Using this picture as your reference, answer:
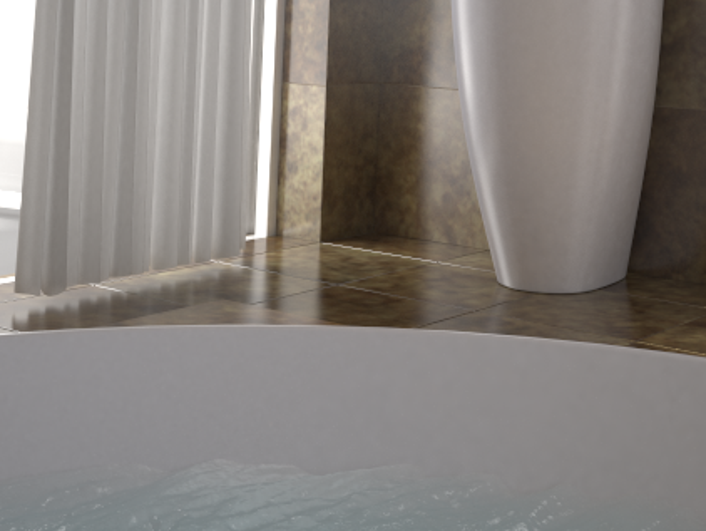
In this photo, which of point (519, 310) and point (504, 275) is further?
point (504, 275)

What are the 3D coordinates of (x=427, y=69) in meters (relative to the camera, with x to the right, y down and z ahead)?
(0.17, -0.45, 3.48)

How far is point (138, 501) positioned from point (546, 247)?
153 cm

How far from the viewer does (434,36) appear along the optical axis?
3451 mm

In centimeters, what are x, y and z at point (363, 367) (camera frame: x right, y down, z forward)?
(1, 11, 171)

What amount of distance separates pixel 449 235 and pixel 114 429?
1.91m

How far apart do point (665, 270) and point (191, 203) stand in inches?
39.4

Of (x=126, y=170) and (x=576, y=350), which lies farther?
(x=126, y=170)

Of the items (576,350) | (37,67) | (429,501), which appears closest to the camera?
(429,501)

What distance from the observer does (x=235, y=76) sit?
3.09m

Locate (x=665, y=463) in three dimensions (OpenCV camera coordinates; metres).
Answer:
(0.32, 0.20, 1.59)

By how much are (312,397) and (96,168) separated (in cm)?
126

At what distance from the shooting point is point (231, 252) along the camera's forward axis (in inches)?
124

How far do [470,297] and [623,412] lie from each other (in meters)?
1.31

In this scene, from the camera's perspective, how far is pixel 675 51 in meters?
3.05

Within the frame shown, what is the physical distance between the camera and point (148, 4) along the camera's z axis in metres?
2.88

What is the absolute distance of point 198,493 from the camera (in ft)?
5.21

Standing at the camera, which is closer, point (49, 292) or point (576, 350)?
point (576, 350)

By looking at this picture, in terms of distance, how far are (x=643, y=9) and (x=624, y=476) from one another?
4.71 ft

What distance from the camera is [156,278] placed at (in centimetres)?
305

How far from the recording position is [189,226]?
10.2 feet

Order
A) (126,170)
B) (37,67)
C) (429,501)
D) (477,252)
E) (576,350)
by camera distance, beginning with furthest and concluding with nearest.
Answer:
(477,252) > (126,170) > (37,67) > (576,350) > (429,501)

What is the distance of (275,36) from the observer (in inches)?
136
